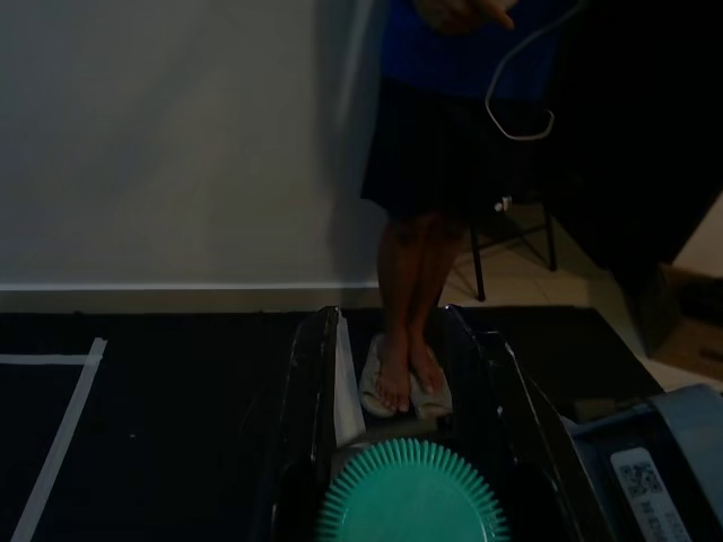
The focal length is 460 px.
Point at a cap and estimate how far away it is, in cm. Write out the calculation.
Position in the image: (412, 496)
Endpoints: (329, 489), (489, 489)
Span in pixels = 489 - 329 = 160 px
Physical span ~ 2.5 cm
Depth = focal length * physical span / span in pixels = 460 * 2.5 / 160 = 7.2 cm
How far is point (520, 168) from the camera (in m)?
0.993
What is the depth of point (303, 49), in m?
0.978
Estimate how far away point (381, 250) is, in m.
1.138
